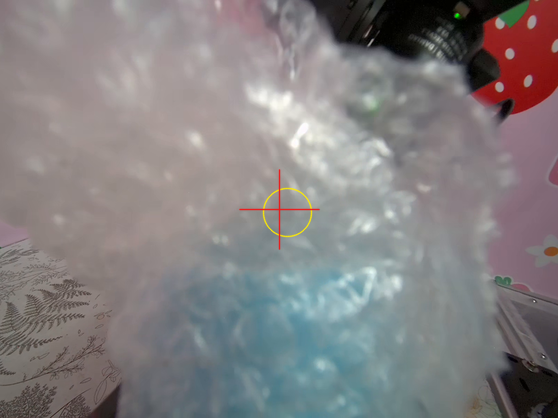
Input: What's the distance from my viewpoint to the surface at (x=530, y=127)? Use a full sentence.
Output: As far as I can tell, the surface at (x=530, y=127) is 16.2 inches from the camera.
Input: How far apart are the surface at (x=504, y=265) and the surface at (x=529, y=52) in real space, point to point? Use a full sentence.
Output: The surface at (x=529, y=52) lies at a distance from the surface at (x=504, y=265) of about 13.8 inches.
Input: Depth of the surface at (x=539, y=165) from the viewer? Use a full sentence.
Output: The range from the camera to the surface at (x=539, y=165) is 16.8 inches.
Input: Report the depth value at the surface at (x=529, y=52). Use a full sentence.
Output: The camera sees the surface at (x=529, y=52) at a depth of 14.4 inches.
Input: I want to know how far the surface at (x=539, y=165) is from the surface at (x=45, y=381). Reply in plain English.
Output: Straight-line distance, the surface at (x=539, y=165) to the surface at (x=45, y=381): 29.1 inches.
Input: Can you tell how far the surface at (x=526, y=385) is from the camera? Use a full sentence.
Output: From the lens, the surface at (x=526, y=385) is about 11.2 inches away.
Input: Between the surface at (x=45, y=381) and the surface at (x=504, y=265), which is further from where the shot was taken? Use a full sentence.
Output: Of the surface at (x=504, y=265) and the surface at (x=45, y=381), the one farther from the camera is the surface at (x=504, y=265).
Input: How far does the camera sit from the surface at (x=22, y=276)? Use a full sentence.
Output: The surface at (x=22, y=276) sits 12.1 inches from the camera.
